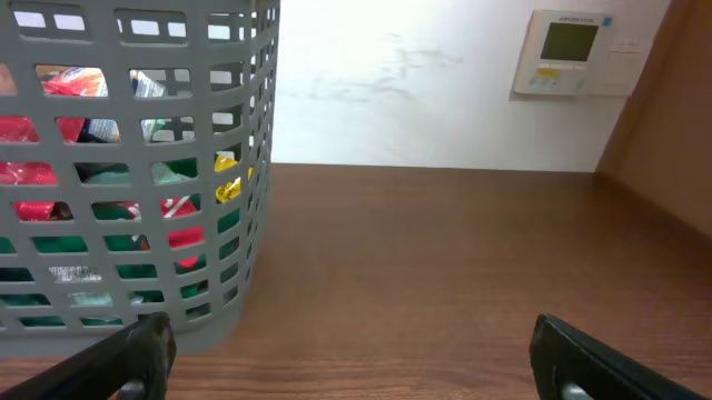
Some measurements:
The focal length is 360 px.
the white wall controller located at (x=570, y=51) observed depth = 22 inches
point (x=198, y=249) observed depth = 9 inches
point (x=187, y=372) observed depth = 11 inches
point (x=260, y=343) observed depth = 12 inches
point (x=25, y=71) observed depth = 6 inches
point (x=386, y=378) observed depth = 11 inches
